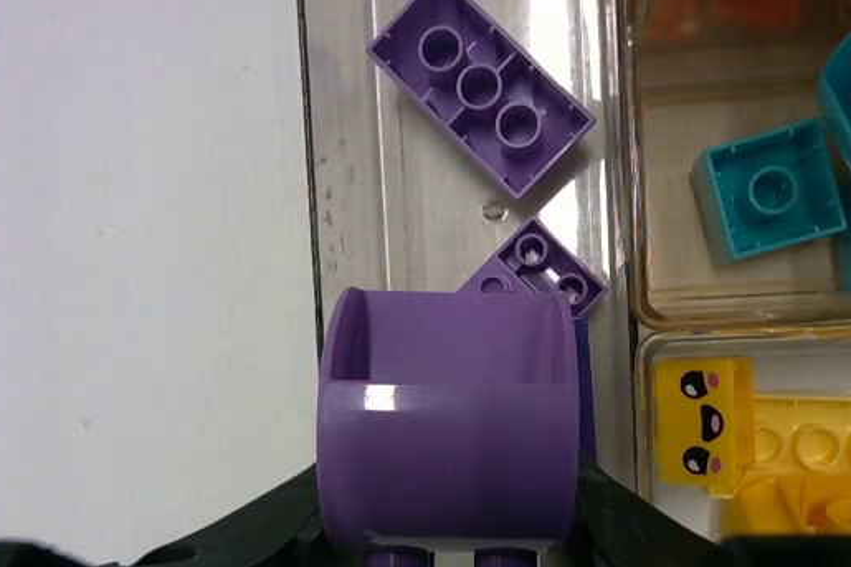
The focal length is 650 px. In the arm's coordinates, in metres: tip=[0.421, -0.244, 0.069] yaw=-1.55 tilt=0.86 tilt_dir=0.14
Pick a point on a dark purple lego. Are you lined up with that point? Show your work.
Dark purple lego: at (443, 50)
Going straight down, the gripper lands at: (497, 409)
Gap right in the image ≈ -0.013 m
Gap up in the image ≈ 0.107 m
Image right, in the arm's axes = (cos(yaw), sin(yaw)) = (cos(-1.55), sin(-1.55)) = (0.021, -1.000)
Image up, in the arm's axes = (-sin(yaw), cos(yaw)) = (1.000, 0.021)
Move = gap right * image right + gap up * image up = -0.013 * (0.021, -1.000) + 0.107 * (1.000, 0.021) = (0.107, 0.015) m
New position = tip + move = (0.421, -0.244) + (0.107, 0.015) = (0.528, -0.229) m
Distance to move = sqrt(0.107^2 + 0.015^2) = 0.108 m
Lined up (within 0.02 m)? 0.108 >= 0.02, so no
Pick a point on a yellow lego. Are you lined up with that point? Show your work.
Yellow lego: at (789, 505)
Going straight down, the gripper lands at: (497, 409)
Gap right in the image ≈ 0.084 m
Gap up in the image ≈ -0.025 m
Image right, in the arm's axes = (cos(yaw), sin(yaw)) = (cos(-1.55), sin(-1.55)) = (0.021, -1.000)
Image up, in the arm's axes = (-sin(yaw), cos(yaw)) = (1.000, 0.021)
Move = gap right * image right + gap up * image up = 0.084 * (0.021, -1.000) + (-0.025) * (1.000, 0.021) = (-0.023, -0.085) m
New position = tip + move = (0.421, -0.244) + (-0.023, -0.085) = (0.398, -0.329) m
Distance to move = sqrt((-0.023)^2 + (-0.085)^2) = 0.088 m
Lined up (within 0.02 m)? 0.088 >= 0.02, so no
